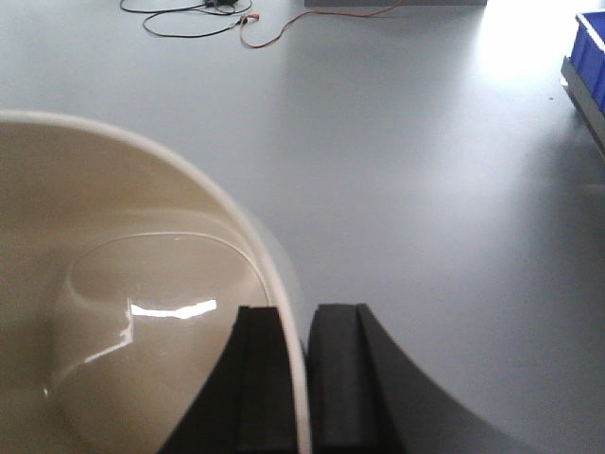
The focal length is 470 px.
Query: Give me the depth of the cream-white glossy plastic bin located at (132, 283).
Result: Approximately 0.6 feet.
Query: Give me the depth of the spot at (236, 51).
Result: Approximately 6.5 feet.
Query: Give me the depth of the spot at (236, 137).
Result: Approximately 5.2 feet.
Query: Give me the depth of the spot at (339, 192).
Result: Approximately 5.3 feet.
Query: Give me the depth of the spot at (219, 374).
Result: Approximately 0.3 feet.
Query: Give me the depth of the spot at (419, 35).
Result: Approximately 7.0 feet.
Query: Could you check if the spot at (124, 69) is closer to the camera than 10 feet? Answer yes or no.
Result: yes
